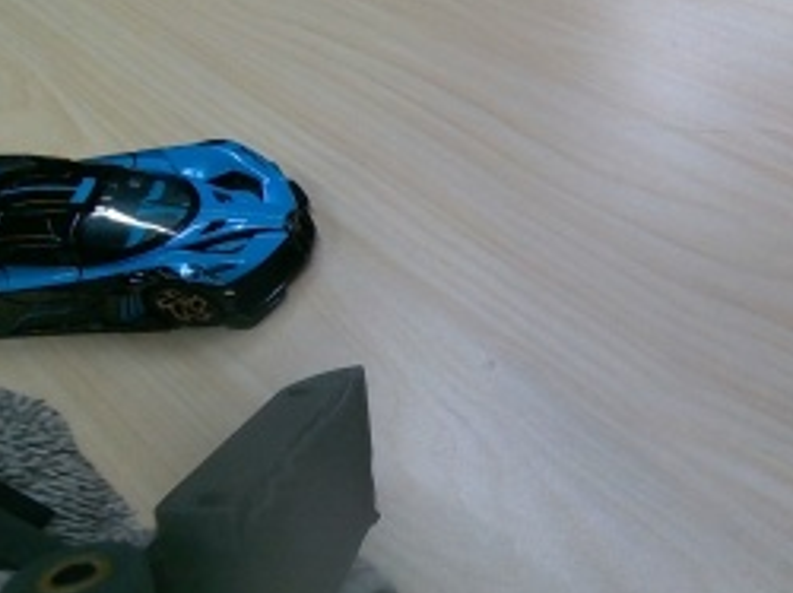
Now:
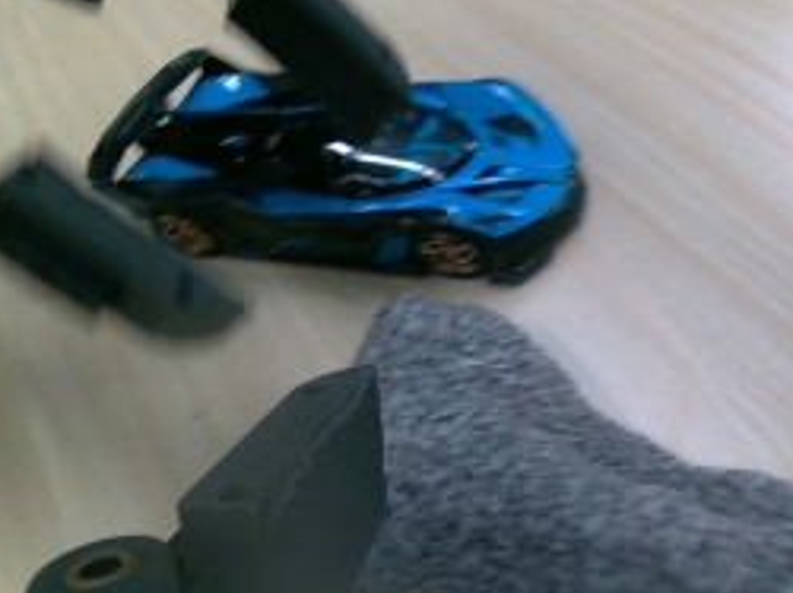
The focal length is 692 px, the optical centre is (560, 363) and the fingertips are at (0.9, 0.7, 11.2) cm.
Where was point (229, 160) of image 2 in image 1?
out of view
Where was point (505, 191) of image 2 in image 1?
[229, 243]
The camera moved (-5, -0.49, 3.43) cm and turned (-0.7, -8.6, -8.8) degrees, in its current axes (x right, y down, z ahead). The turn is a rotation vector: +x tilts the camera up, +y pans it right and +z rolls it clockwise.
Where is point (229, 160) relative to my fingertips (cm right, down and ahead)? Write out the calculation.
Same point in image 1: out of view, so can't triangulate
Depth by eye ≈ 21.1 cm
Right of the camera ≈ -10.2 cm
Down from the camera ≈ -6.3 cm
From the fingertips = (right, down, depth) − fingertips = (-10.2, -6.3, 21.1) − (0.9, 0.7, 11.2) = (-11.1, -7.0, 9.9) cm
Between the fingers? no
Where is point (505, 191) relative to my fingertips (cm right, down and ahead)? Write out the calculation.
Same point in image 1: (229, 243)
Lens distortion: small
With the camera's turn undone = (229, 243) rotated by (0.7, 8.6, 8.8) degrees = (369, 202)
Parallax in x = 369 − 505 = -136 px
Pixels from centre = 369 − 560 = -191 px
Depth = (focal length × move right − pixels from centre × move ahead) ÷ parallax = (692 × (-5) − (-191) × 3.43) ÷ (-136) = (-3460 − (-655.13)) ÷ (-136) = -2804.87 ÷ (-136) = 20.6 cm
Right of the camera = (x − centre x) × depth ÷ focal length = (505 − 560) × 20.6 ÷ 692 = -1.6 cm
Down from the camera = (y − centre y) × depth ÷ focal length = (191 − 363) × 20.6 ÷ 692 = -5.1 cm
From the fingertips = (right, down, depth) − fingertips = (-1.6, -5.1, 20.6) − (0.9, 0.7, 11.2) = (-2.5, -5.8, 9.4) cm
Between the fingers? no
